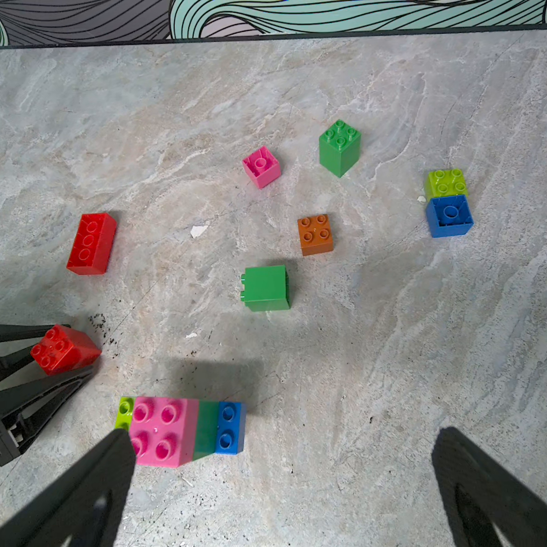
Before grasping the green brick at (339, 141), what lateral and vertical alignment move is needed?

6.5 cm to the right / 5.6 cm up

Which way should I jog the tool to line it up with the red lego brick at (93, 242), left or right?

Left

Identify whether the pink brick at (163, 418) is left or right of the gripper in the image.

Left

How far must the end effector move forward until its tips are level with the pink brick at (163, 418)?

5.3 cm

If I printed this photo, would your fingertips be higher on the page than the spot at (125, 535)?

Yes

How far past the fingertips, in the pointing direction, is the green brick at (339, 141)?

29.1 cm

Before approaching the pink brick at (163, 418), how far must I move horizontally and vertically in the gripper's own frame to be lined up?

6.3 cm to the left / 5.5 cm down

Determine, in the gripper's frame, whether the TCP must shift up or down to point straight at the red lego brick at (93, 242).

Down

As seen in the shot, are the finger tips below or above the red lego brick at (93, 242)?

Below

